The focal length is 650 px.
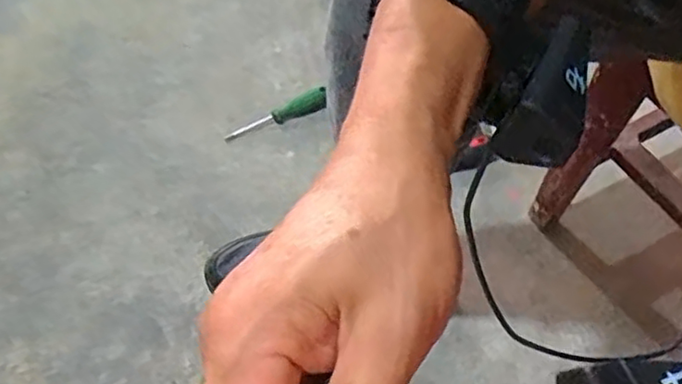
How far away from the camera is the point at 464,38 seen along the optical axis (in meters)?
0.246

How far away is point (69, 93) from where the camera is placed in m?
0.923

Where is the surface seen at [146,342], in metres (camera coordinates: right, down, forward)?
(-0.220, 0.173, 0.746)

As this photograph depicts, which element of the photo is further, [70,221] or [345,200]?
[70,221]

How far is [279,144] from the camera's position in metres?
0.903

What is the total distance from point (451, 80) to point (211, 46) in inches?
31.10

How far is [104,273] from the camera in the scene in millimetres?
781

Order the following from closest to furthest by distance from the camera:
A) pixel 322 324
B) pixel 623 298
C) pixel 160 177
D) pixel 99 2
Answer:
pixel 322 324, pixel 623 298, pixel 160 177, pixel 99 2

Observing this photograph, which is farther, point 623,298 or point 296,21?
point 296,21

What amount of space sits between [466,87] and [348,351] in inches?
4.49

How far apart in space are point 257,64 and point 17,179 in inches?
14.05

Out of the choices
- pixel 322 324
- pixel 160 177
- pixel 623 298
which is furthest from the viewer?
pixel 160 177

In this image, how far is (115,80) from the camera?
946mm

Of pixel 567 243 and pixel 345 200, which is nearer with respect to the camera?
pixel 345 200

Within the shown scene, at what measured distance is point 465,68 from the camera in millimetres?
245

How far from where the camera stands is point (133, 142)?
0.872 m

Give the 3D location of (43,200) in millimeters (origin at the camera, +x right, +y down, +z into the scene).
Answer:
(-371, 12, 836)

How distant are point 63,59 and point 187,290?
15.95 inches

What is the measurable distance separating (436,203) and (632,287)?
0.660m

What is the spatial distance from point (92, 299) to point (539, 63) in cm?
64.1

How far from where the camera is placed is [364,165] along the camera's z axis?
0.215 meters

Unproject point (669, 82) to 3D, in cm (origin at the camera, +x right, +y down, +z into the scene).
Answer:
(25.3, -8.3, 49.5)

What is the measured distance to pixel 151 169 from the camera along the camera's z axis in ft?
2.831
